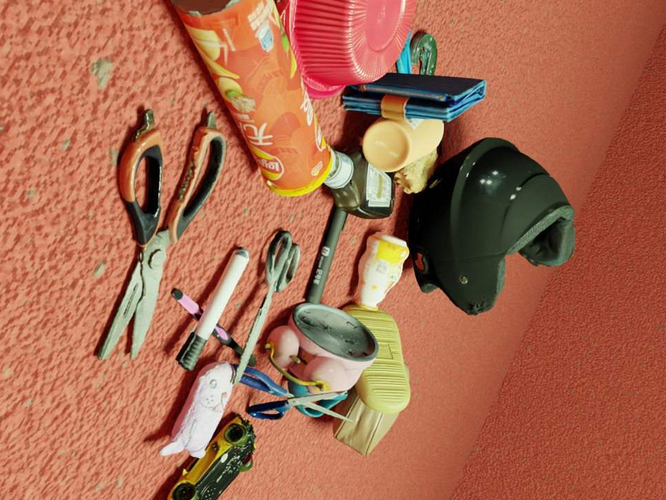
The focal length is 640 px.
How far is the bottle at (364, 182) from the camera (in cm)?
74.2
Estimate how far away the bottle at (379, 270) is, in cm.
90.9
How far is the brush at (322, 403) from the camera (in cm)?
88.5
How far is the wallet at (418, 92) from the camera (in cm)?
71.1
